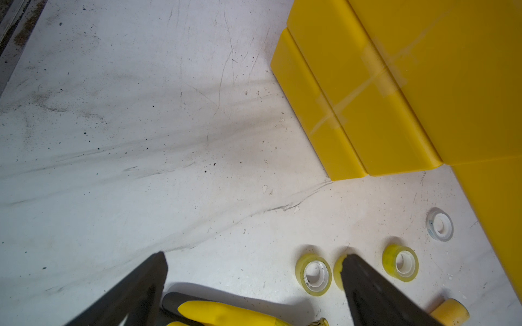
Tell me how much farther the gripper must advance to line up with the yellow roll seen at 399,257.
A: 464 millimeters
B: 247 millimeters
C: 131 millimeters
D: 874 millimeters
C: 131 millimeters
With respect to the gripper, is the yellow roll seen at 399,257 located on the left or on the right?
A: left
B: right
B: right
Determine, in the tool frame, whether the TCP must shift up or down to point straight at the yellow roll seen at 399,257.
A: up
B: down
B: down
